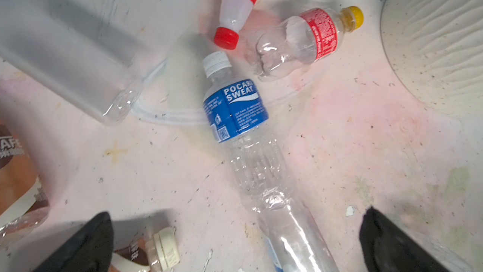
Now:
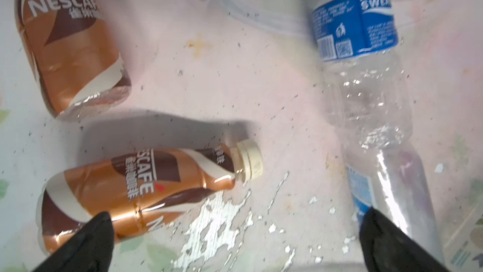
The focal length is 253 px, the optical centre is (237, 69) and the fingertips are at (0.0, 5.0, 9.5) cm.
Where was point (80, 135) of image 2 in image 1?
[8, 263]
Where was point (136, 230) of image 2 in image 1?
out of view
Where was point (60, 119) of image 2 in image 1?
out of view
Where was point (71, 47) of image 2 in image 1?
out of view
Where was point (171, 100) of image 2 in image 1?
[94, 207]
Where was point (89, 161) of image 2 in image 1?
out of view
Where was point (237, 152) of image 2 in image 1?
[152, 244]
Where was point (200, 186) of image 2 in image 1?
out of view
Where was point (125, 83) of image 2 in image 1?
[41, 205]
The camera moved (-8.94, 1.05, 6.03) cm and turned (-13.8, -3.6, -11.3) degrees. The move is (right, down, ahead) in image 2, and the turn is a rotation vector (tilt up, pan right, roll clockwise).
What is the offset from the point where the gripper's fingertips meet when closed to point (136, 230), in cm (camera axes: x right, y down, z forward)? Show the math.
In image 1: out of view, so can't triangulate
Estimated depth ≈ 18.9 cm
Right of the camera ≈ -7.5 cm
Down from the camera ≈ 11.1 cm
From the fingertips = (right, down, depth) - fingertips = (-7.5, 11.1, 18.9) - (0.0, 5.0, 9.5) = (-7.5, 6.1, 9.4) cm
Between the fingers? no
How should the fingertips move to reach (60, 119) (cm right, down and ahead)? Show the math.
In image 1: out of view, so can't triangulate
Estimated depth ≈ 18.5 cm
Right of the camera ≈ -12.9 cm
Down from the camera ≈ 3.4 cm
From the fingertips = (right, down, depth) - fingertips = (-12.9, 3.4, 18.5) - (0.0, 5.0, 9.5) = (-12.9, -1.6, 9.0) cm
Between the fingers? no
